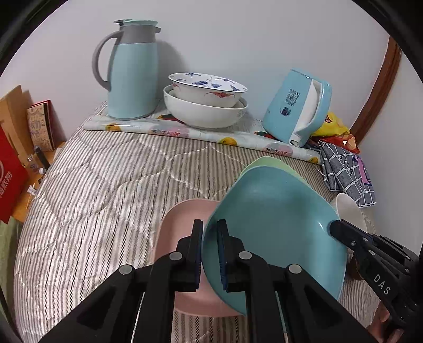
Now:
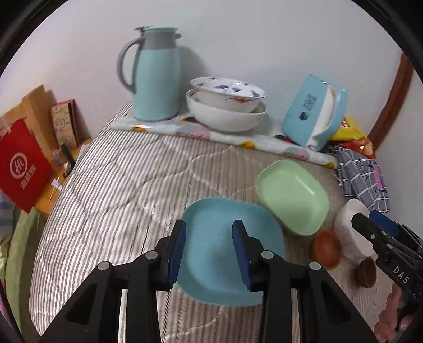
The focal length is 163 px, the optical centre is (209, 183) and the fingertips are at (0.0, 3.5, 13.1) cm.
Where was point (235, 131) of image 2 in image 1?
[215, 128]
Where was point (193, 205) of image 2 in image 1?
[174, 208]
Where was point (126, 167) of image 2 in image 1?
[100, 169]
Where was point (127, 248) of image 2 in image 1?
[104, 259]
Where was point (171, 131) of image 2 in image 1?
[147, 129]
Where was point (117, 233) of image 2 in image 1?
[92, 243]
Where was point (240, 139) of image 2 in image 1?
[220, 136]
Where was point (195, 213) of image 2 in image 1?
[176, 216]
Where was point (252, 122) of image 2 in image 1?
[233, 118]
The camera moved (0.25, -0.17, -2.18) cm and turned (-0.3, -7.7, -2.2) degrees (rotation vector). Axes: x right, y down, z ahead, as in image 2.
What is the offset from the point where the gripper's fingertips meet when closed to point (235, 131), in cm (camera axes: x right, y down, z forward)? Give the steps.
Same point in image 1: (215, 128)
Lens distortion: small
Corrected for the turn = (215, 128) rotated by (0.3, 7.7, 2.2) degrees = (239, 127)
Shift in x = 239 − 235 = 4 px, too small to triangulate
Estimated depth ≈ 33.8 cm
Right of the camera ≈ 5.8 cm
Down from the camera ≈ -11.3 cm
Offset = (right, down, depth) − fingertips = (5.8, -11.3, 33.8) − (0.0, 3.5, 13.1) = (5.8, -14.8, 20.7) cm
Would the fingertips close on that exact spot? no
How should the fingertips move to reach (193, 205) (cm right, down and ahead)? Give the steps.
Same point in image 1: (174, 208)
Lens distortion: small
Corrected for the turn = (174, 208) rotated by (0.3, 7.7, 2.2) degrees = (196, 206)
Shift in x = 196 − 193 = 3 px, too small to triangulate
Estimated depth ≈ 21.5 cm
Right of the camera = (x − centre x) × depth ÷ focal length = (193 − 209) × 21.5 ÷ 163 = -2.1 cm
Down from the camera = (y − centre y) × depth ÷ focal length = (205 − 183) × 21.5 ÷ 163 = 2.9 cm
Offset = (right, down, depth) − fingertips = (-2.1, 2.9, 21.5) − (0.0, 3.5, 13.1) = (-2.1, -0.6, 8.4) cm
Would the fingertips close on that exact spot? no
